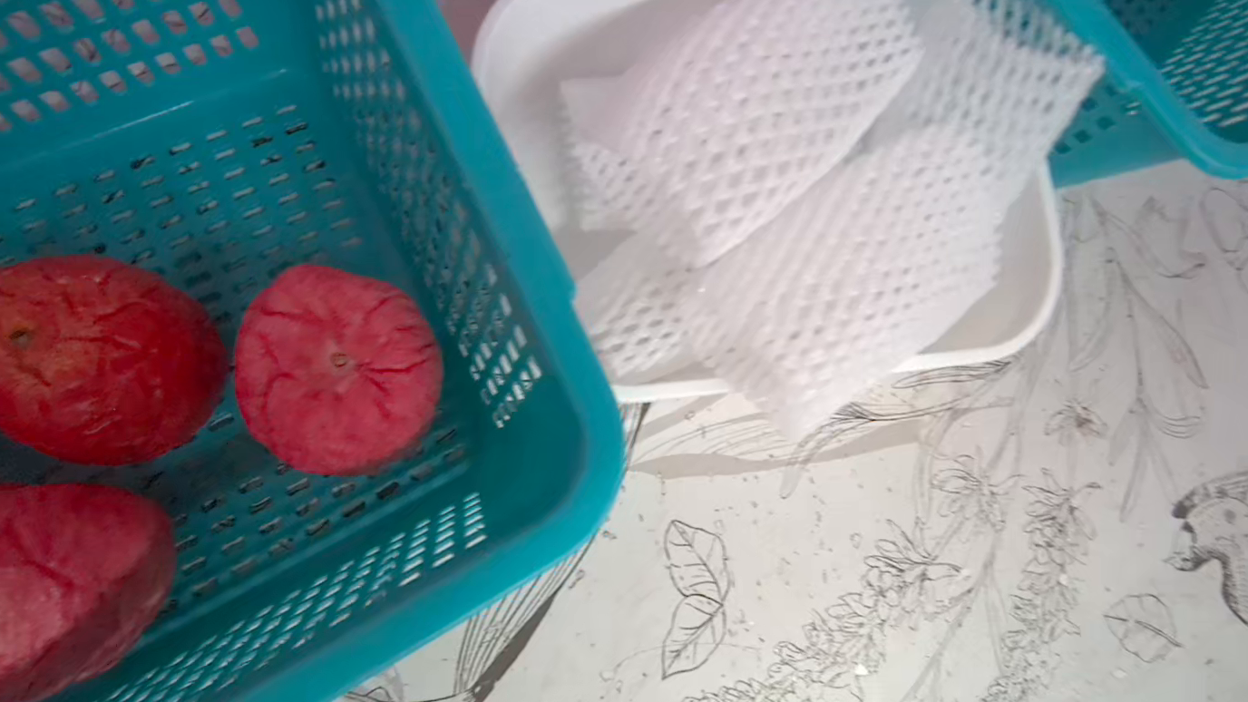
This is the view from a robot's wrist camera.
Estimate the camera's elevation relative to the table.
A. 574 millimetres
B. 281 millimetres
B. 281 millimetres

